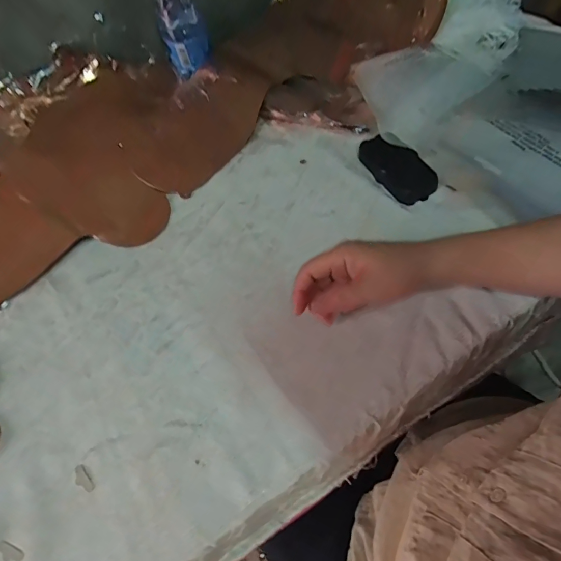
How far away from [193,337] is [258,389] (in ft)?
0.301

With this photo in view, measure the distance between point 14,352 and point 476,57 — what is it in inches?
25.61

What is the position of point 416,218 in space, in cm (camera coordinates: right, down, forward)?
(15.1, -6.6, 44.5)

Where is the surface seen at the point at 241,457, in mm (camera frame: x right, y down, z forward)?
(-32, 147, 321)

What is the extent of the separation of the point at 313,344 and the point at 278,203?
19.5 cm

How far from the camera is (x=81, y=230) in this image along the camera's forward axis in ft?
1.598

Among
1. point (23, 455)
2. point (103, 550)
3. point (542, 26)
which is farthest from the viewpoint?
point (542, 26)

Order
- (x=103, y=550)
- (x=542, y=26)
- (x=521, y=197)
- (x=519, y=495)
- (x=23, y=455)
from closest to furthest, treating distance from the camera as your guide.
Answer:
(x=519, y=495)
(x=103, y=550)
(x=23, y=455)
(x=521, y=197)
(x=542, y=26)

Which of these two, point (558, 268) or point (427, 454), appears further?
point (427, 454)

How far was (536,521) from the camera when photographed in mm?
218

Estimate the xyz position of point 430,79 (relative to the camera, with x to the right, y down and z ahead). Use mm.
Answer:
(182, -239, 502)

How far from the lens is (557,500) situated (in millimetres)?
218

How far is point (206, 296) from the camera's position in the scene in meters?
0.436

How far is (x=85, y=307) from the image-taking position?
443 mm

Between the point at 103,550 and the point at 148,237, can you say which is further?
the point at 148,237

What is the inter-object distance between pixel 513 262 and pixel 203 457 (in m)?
0.305

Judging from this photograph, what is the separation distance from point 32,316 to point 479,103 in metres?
0.553

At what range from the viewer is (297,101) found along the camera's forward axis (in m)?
0.562

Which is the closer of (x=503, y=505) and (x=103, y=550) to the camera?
(x=503, y=505)

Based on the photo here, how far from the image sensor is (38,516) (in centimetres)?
31.8

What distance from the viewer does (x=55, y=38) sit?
1.893 feet

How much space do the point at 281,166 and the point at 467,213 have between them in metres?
0.232

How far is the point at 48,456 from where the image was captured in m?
0.349
